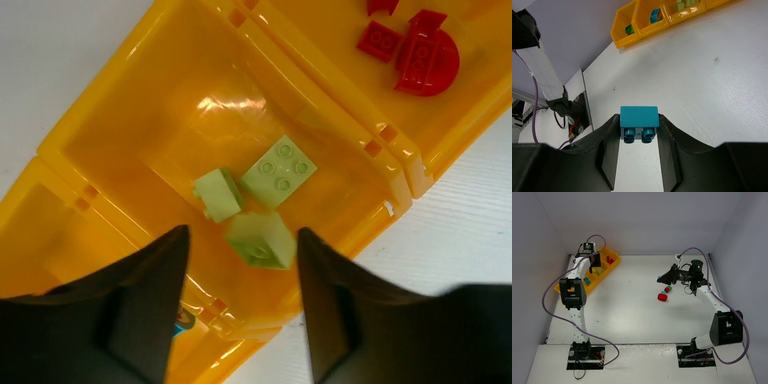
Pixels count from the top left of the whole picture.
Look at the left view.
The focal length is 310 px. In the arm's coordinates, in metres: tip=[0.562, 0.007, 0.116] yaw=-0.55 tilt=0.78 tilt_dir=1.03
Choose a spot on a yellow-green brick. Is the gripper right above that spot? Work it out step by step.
Yellow-green brick: at (258, 239)
Where the gripper would land: (244, 217)
Offset right in the picture ≈ 0.008 m
Offset up in the picture ≈ -0.011 m
Picture right, in the arm's axes = (cos(yaw), sin(yaw)) = (cos(-0.55), sin(-0.55)) = (0.853, -0.523)
Picture up, in the arm's axes = (-sin(yaw), cos(yaw)) = (0.523, 0.853)
Move = offset right × picture right + offset up × picture up = 0.008 × (0.853, -0.523) + (-0.011) × (0.523, 0.853) = (0.001, -0.014) m
Target = tip + move = (0.562, 0.007) + (0.001, -0.014) = (0.563, -0.007) m
Distance to move = √(0.001² + (-0.014)²) = 0.014 m
Lined up (within 0.02 m)? 0.014 < 0.02, so yes
